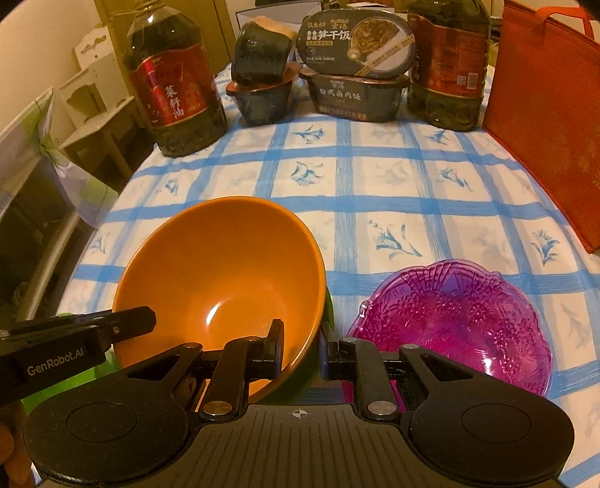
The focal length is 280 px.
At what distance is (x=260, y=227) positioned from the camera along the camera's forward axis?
0.183 meters

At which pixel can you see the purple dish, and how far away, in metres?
(461, 320), 0.222 metres

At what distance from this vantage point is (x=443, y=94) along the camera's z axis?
15.16 inches

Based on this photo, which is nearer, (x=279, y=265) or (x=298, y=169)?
(x=279, y=265)

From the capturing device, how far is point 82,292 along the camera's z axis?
0.330 metres

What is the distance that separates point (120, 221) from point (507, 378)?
56.3 centimetres

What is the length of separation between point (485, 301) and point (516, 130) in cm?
35.7

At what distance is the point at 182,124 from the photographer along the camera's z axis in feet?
1.447

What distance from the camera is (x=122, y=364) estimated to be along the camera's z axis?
0.435ft

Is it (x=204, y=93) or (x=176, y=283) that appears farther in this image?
(x=204, y=93)

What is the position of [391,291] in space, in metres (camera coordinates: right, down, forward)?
(0.076, 0.027, 0.222)

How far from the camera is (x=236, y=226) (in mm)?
189

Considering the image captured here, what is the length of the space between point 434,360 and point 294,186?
33.4 centimetres

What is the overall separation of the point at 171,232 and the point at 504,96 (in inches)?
21.54

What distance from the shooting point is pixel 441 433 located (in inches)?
1.76

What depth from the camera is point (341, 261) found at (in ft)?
0.984

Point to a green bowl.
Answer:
(328, 317)

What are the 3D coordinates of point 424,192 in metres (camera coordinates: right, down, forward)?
(0.168, -0.090, 0.342)

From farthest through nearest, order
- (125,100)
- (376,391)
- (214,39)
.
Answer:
1. (214,39)
2. (125,100)
3. (376,391)
